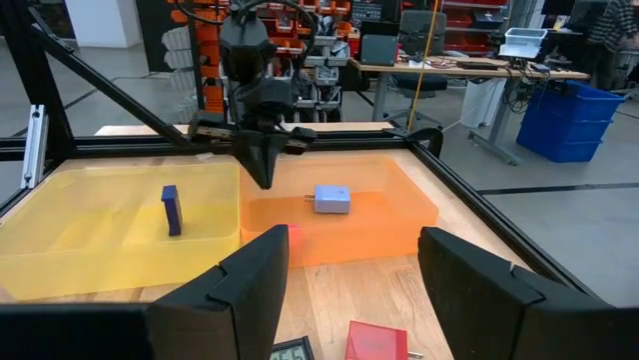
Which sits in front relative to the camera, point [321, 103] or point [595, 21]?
point [321, 103]
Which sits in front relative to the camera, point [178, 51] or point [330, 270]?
point [330, 270]
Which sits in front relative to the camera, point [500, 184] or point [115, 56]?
point [500, 184]
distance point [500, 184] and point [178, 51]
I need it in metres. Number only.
2.66
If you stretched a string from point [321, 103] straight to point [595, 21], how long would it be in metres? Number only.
3.62
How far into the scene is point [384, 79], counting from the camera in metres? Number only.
2.58
